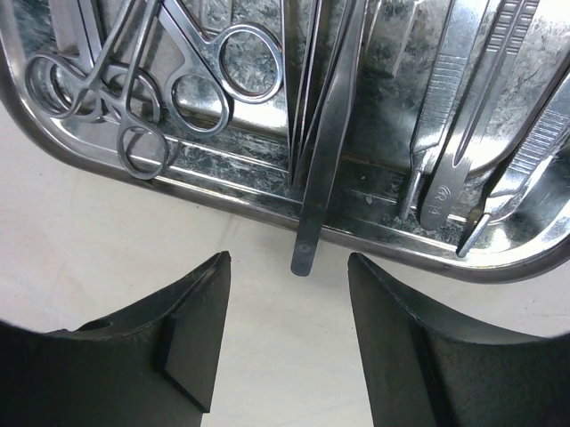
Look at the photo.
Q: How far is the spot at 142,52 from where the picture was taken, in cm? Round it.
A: 13 centimetres.
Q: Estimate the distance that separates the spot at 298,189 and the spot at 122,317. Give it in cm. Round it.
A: Around 9 centimetres, point to point.
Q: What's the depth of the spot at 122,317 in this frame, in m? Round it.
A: I'd estimate 0.08 metres.
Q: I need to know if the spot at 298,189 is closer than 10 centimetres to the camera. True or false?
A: false
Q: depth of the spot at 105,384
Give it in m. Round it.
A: Somewhere near 0.06 metres.
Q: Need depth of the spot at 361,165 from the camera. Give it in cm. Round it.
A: It's roughly 14 centimetres from the lens.
